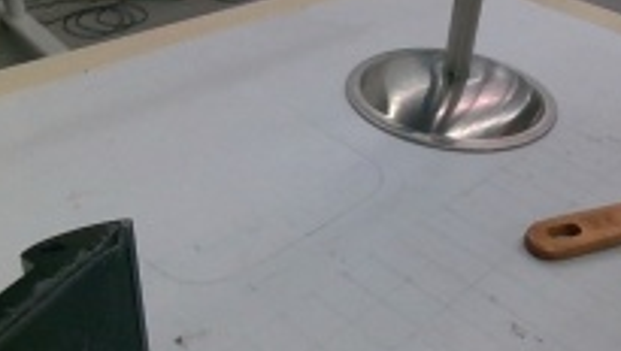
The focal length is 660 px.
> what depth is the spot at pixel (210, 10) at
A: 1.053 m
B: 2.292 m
B
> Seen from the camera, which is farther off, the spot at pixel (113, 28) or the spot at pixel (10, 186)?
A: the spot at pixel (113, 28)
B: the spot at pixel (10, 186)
A
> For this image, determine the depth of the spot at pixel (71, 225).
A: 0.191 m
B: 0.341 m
B
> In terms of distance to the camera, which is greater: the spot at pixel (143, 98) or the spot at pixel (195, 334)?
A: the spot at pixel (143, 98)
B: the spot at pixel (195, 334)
A
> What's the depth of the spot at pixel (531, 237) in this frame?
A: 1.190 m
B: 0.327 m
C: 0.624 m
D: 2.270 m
B
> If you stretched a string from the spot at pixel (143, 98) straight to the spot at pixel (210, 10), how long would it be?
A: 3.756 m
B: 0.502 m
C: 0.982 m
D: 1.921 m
D
